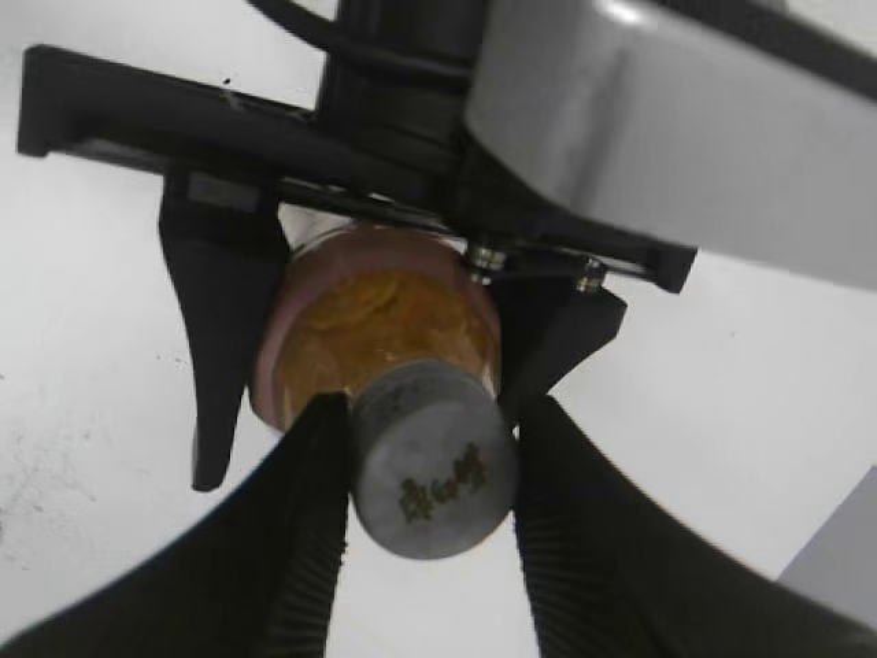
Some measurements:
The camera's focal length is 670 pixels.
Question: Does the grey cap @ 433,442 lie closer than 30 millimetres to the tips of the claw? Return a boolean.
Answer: true

